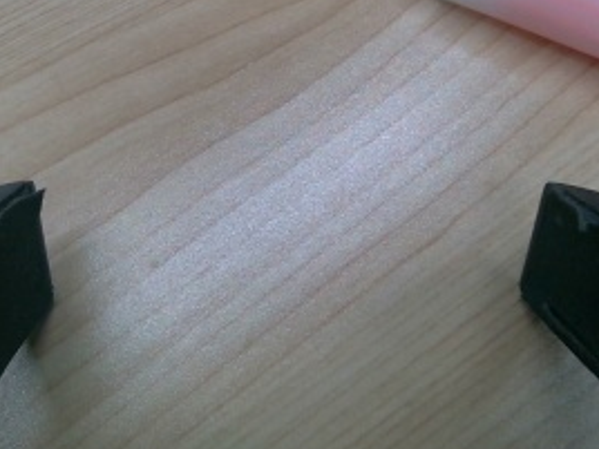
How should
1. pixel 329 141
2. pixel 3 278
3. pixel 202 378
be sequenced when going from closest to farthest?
pixel 3 278, pixel 202 378, pixel 329 141

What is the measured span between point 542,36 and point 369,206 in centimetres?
6.7

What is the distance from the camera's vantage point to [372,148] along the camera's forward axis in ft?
0.356

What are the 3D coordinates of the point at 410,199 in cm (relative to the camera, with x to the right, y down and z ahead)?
(2.3, -0.5, 10.5)

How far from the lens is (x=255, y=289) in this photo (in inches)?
3.71

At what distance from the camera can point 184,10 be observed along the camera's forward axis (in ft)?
0.385

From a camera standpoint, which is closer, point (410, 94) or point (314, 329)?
point (314, 329)

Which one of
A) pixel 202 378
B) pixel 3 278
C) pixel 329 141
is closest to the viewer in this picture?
pixel 3 278

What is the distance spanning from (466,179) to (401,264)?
25 millimetres

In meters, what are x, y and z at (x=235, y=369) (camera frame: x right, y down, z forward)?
(-0.012, 0.027, 0.089)

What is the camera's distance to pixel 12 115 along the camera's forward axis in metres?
0.102

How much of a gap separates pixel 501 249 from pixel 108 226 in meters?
0.080

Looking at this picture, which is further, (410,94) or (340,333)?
(410,94)

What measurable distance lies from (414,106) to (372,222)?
0.032 meters

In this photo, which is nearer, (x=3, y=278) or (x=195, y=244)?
(x=3, y=278)

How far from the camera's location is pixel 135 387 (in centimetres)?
8.5

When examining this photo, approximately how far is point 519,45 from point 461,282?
0.065m

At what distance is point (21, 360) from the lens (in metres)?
0.085

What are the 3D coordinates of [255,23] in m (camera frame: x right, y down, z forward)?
(-0.011, -0.050, 0.118)

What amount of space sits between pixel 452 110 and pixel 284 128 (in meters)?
0.039

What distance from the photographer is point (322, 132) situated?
0.109m

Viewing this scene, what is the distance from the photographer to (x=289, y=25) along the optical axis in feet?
0.389

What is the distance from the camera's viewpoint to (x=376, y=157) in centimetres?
10.8
